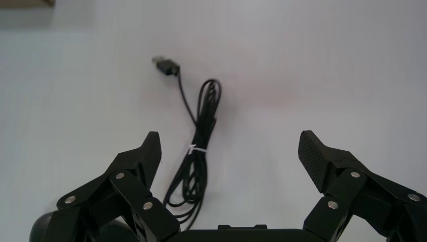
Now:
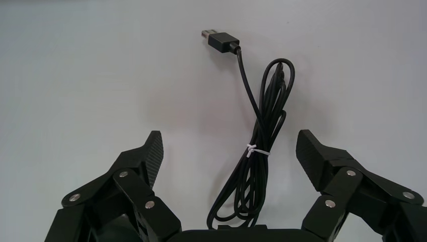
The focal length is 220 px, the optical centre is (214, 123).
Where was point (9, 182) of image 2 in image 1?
out of view
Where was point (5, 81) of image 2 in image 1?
out of view
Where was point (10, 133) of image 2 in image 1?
out of view
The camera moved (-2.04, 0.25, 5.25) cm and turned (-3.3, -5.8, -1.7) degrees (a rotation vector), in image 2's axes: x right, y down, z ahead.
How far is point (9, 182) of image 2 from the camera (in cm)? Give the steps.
Match in image 1: out of view, so can't triangulate
Estimated depth: about 25.4 cm
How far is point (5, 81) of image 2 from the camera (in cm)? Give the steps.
Match in image 1: out of view, so can't triangulate
Estimated depth: about 23.6 cm
